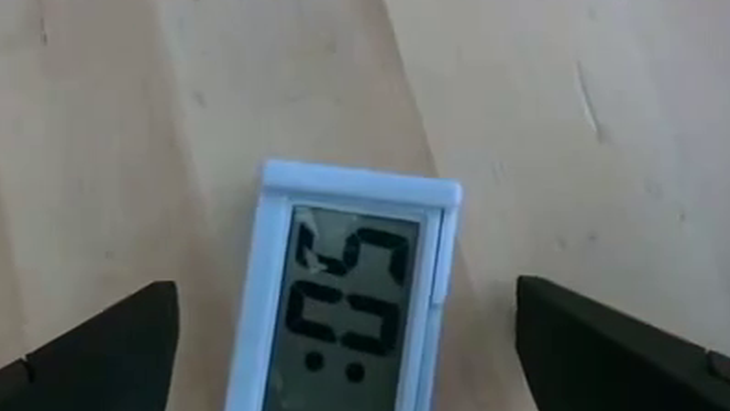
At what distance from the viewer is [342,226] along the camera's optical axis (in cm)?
9.8

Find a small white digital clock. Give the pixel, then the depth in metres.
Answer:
[345,351], 0.096 metres

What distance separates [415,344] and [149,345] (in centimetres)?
4.1

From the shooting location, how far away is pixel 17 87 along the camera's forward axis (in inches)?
4.67

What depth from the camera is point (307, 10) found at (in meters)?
0.115

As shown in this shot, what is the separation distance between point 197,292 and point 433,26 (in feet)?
0.220

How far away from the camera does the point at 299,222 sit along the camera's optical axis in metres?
0.099

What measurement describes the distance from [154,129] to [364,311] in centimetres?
5.6

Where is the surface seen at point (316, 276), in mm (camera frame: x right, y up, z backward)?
(-8, -12, -98)

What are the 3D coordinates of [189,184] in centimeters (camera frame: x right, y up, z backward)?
(-3.4, 0.4, -11.4)

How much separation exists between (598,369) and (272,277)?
5.0 centimetres

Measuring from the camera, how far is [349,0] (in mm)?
115

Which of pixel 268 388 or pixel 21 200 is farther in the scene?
pixel 21 200

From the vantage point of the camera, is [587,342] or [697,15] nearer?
[587,342]

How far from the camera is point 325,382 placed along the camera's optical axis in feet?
0.312

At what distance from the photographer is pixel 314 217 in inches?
3.89

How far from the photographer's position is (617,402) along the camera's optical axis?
82 mm
